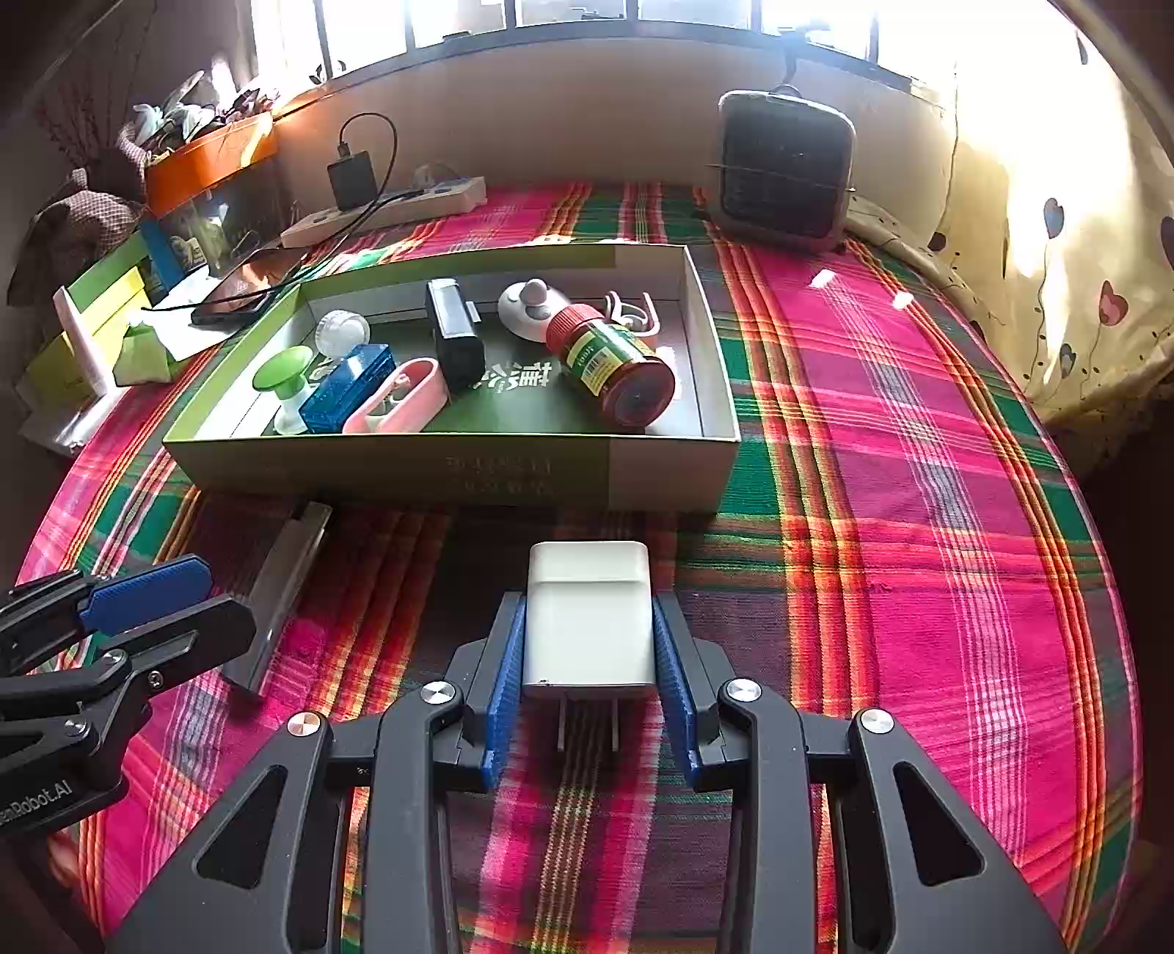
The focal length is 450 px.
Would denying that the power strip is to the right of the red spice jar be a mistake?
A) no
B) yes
A
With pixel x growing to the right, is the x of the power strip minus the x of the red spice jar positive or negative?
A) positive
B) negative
B
